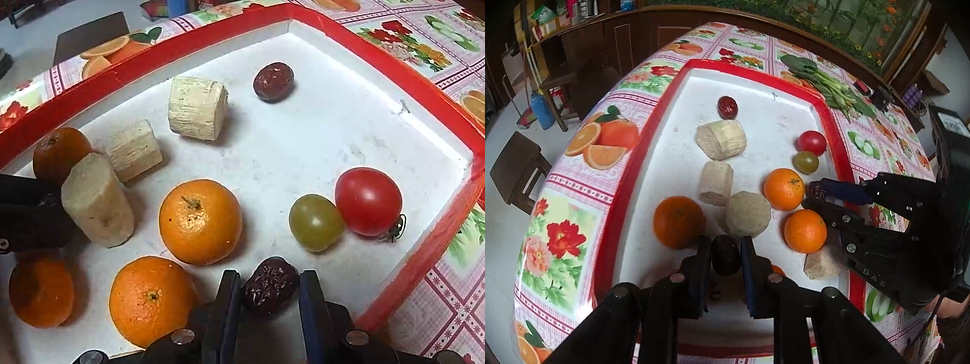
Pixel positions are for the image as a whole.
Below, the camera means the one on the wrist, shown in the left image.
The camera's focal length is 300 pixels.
<question>The red tomato at pixel (x=368, y=201) is how far from the camera?
1: 26.8 cm
2: 12.5 cm
3: 2.7 cm
4: 5.8 cm</question>
<answer>2</answer>
<question>What's the actual width across the oranges at pixel (x=201, y=221)?
1: 7.3 cm
2: 15.9 cm
3: 3.4 cm
4: 34.3 cm</question>
<answer>3</answer>
<question>Along the viewing direction, how far away is the oranges at pixel (x=201, y=221)?
1: 5.5 cm
2: 11.2 cm</question>
<answer>2</answer>
